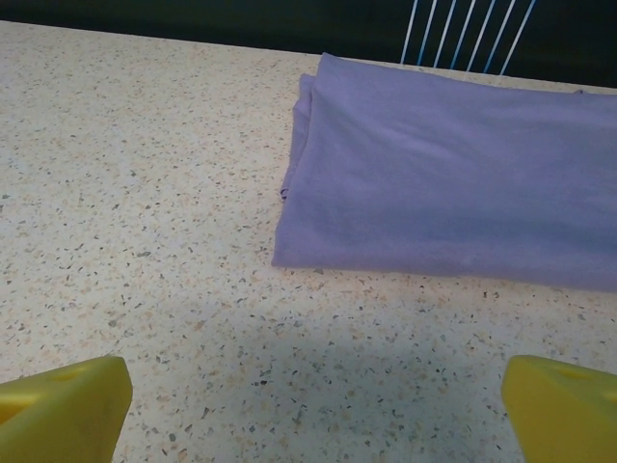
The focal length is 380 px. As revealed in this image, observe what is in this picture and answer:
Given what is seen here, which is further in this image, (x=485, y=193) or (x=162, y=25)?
(x=162, y=25)

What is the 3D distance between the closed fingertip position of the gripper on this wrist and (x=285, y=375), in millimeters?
89

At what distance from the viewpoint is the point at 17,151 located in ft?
0.884

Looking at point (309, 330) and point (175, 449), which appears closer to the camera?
point (175, 449)

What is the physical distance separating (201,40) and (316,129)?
24.9cm

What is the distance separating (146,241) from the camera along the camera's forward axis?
223 mm

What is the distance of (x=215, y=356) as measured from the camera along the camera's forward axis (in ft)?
0.591

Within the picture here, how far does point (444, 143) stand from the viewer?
27.9 centimetres

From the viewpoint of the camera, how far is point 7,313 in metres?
0.188

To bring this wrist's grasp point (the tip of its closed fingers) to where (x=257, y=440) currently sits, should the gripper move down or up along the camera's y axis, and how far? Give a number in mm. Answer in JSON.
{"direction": "down", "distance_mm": 51}

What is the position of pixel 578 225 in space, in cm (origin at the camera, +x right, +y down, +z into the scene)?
(16.7, -0.6, 23.2)

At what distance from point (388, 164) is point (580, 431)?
20.8cm

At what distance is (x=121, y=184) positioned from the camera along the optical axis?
0.253m

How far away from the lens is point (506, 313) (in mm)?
205

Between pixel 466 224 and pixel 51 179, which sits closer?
pixel 466 224

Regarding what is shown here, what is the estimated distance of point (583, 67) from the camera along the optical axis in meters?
0.396

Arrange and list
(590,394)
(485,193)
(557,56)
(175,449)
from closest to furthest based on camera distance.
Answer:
(590,394) → (175,449) → (485,193) → (557,56)

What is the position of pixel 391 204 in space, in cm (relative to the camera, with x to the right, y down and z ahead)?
(5.0, -1.9, 23.1)

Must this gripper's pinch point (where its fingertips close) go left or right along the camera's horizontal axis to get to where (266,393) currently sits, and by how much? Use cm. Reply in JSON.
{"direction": "left", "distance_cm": 2.1}

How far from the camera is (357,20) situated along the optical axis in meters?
0.390

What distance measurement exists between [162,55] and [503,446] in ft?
1.379

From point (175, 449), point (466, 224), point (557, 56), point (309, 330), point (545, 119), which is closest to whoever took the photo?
point (175, 449)

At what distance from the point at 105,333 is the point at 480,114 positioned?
1.003 feet

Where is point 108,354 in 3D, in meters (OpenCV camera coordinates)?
(-0.096, 0.056, 0.177)

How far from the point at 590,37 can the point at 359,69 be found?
0.829 feet

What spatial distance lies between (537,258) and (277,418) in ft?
0.522

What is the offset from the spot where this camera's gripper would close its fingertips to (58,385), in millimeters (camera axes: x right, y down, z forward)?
(-52, -5, -18)
